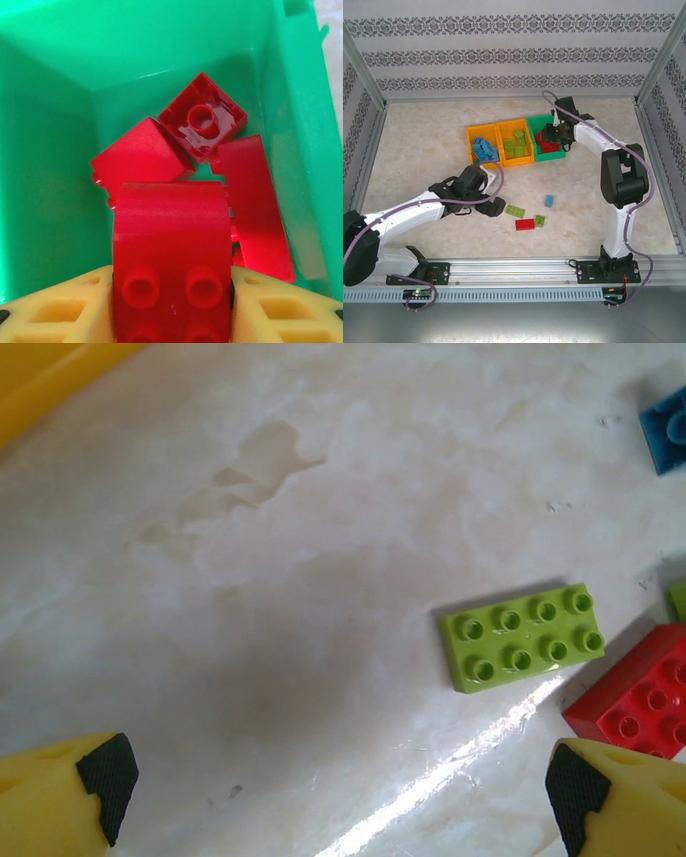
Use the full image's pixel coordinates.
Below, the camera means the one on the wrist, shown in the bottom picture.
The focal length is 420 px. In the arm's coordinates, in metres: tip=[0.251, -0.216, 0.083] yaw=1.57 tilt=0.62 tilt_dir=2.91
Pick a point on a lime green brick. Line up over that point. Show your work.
Lime green brick: at (522, 635)
Where the gripper would land: (309, 719)
Error right in the picture ≈ 0.084 m
Error up in the picture ≈ 0.033 m
Picture right, in the arm's axes = (cos(yaw), sin(yaw)) = (cos(1.57), sin(1.57)) = (0.001, 1.000)
Picture up, in the arm's axes = (-sin(yaw), cos(yaw)) = (-1.000, 0.001)
Move = error right * picture right + error up * picture up = 0.084 * (0.001, 1.000) + 0.033 * (-1.000, 0.001) = (-0.033, 0.084) m
Target = tip + move = (0.251, -0.216) + (-0.033, 0.084) = (0.218, -0.132) m
Length of the move = sqrt((-0.033)^2 + 0.084^2) = 0.090 m
Lined up before moving (within 0.02 m)? 0.090 >= 0.02, so no
